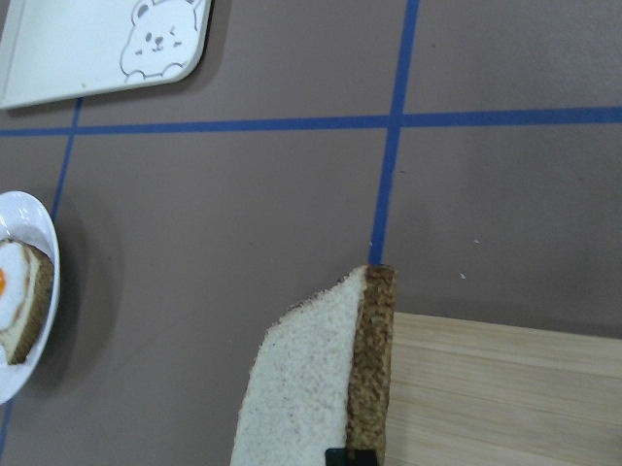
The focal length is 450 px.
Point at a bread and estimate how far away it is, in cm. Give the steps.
Position in the image: (26, 271)
Edge pixels: (26, 245), (26, 355)
Size in the image = 355 − 245 = 110 px
Physical size ≈ 11.1 cm
Distance from the camera = focal length × physical size ÷ size in the image = 450 × 11.1 ÷ 110 = 45.4 cm
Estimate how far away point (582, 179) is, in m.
0.270
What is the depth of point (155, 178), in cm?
44.0
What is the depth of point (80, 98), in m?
0.525
